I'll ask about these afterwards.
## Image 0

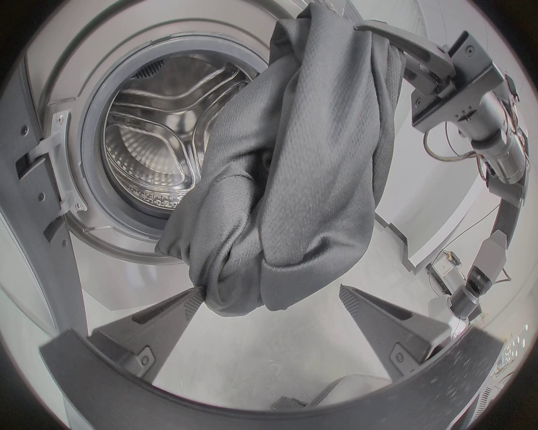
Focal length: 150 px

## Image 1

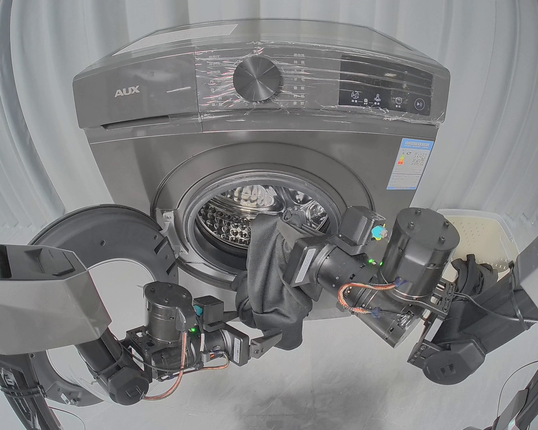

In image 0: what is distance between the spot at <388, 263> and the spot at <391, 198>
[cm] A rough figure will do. approx 117 cm
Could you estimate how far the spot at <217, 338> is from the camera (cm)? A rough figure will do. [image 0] Close to 36 cm.
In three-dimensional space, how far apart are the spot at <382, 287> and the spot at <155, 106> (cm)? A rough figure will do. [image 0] Straight line: 154 cm.
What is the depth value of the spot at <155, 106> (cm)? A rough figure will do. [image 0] Roughly 27 cm.
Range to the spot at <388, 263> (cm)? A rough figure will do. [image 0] The depth is 117 cm.
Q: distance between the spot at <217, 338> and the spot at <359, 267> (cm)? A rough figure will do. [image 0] Around 101 cm, point to point.
